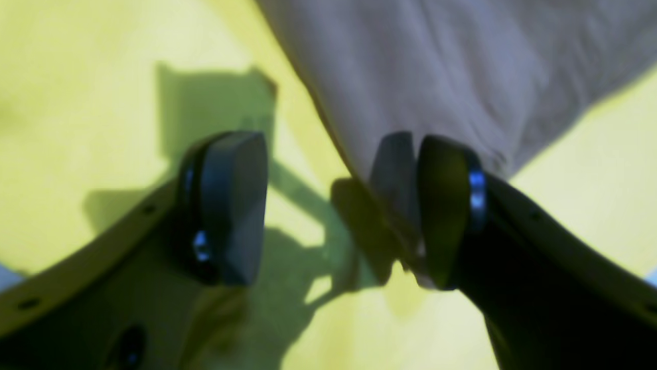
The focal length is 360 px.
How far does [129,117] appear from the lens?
0.127 m

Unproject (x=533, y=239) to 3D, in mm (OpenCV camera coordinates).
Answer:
(38, 10, 67)

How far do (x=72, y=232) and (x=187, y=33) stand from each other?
8.6 cm

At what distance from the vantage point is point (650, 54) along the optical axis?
6.97 inches

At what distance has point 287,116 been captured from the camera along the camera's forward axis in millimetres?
132

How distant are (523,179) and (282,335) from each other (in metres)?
0.153

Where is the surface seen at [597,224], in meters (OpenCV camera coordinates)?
(0.172, 0.025, 0.228)

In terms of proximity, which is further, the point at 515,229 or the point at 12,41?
the point at 12,41

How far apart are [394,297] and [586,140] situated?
0.136 metres

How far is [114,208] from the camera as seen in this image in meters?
0.139

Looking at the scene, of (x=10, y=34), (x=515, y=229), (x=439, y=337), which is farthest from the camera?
(x=439, y=337)

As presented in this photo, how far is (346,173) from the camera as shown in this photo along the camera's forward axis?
15.9 centimetres

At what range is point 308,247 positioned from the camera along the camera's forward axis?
0.567 ft

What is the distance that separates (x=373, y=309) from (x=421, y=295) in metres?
0.029

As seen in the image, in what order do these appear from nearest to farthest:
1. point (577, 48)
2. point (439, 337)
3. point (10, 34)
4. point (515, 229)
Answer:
point (515, 229) < point (10, 34) < point (577, 48) < point (439, 337)

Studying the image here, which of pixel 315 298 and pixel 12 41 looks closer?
pixel 12 41

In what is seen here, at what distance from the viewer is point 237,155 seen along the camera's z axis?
87 mm

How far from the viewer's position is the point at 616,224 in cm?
23.4

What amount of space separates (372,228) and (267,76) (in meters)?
0.089

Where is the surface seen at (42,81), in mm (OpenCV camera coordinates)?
(-90, -33, 115)

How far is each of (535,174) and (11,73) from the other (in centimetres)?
22.6

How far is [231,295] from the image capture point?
0.569ft
